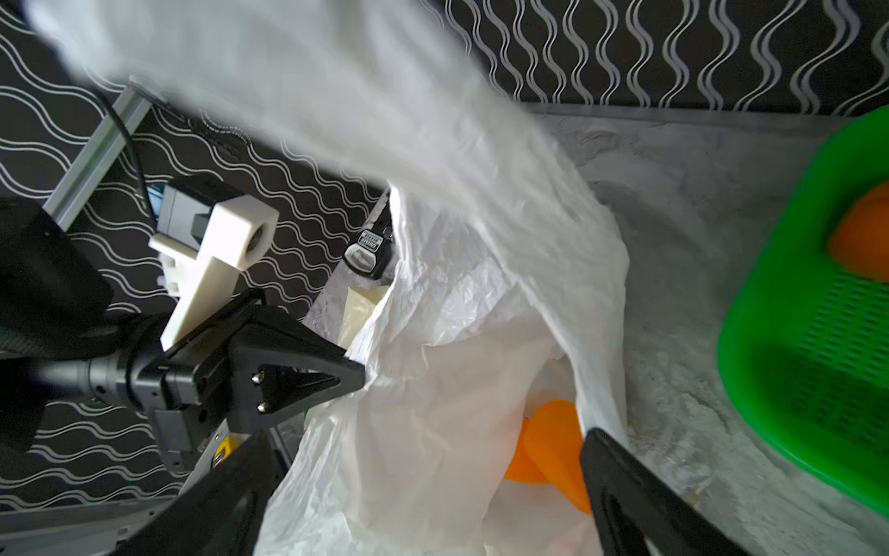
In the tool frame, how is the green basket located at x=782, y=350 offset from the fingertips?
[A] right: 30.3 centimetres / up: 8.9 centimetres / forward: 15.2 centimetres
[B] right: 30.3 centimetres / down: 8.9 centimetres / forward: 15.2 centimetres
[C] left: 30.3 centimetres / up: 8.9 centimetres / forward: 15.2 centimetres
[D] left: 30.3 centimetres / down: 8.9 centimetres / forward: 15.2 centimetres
[B] right: 30.3 centimetres / down: 8.9 centimetres / forward: 15.2 centimetres
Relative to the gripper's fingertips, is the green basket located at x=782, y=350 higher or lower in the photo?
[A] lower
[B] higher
[B] higher
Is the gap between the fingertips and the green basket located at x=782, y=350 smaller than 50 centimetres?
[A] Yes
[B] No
[A] Yes
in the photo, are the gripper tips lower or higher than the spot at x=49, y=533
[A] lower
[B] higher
[B] higher
